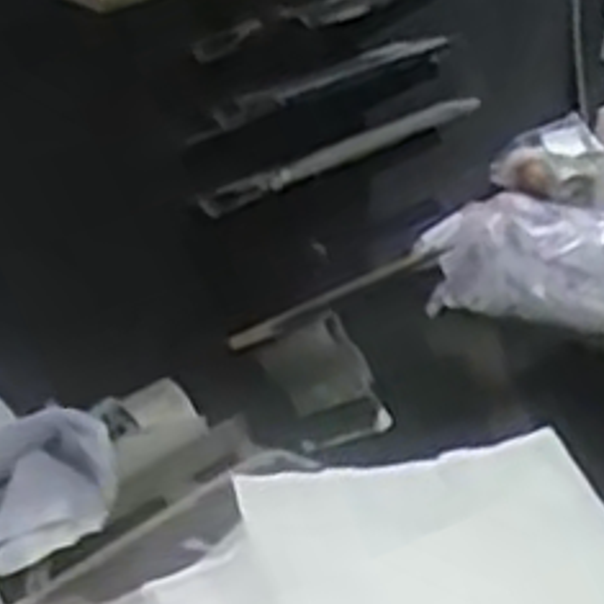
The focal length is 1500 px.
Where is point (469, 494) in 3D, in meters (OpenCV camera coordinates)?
(0.145, 0.167, 1.293)

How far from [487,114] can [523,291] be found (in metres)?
0.360

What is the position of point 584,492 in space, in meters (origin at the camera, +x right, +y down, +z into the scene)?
(0.240, 0.161, 1.261)

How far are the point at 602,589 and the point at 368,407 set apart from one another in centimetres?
49.1

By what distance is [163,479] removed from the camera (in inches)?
62.36

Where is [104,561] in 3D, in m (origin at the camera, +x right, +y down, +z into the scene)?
(-0.183, 0.242, 1.409)

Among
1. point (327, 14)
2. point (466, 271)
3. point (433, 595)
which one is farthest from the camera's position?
point (466, 271)

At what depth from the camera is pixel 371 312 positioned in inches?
74.36

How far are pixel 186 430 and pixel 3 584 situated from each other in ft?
1.003

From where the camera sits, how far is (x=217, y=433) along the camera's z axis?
5.255ft

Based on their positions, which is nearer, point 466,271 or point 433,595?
point 433,595

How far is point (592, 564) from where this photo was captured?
121.8 cm

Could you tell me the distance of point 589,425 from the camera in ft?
6.910

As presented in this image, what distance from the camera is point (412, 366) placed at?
79.18 inches

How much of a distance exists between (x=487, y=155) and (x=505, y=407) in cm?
34.9

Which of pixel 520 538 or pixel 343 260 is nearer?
pixel 520 538

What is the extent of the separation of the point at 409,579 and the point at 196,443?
406 millimetres

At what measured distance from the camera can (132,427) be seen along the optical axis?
1578 millimetres

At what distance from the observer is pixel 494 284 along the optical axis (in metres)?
1.774

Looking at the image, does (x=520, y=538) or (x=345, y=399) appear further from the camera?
(x=345, y=399)

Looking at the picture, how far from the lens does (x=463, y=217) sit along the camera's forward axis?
1.818m

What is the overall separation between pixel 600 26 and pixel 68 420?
1227mm

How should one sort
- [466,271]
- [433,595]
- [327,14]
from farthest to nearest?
[466,271], [327,14], [433,595]
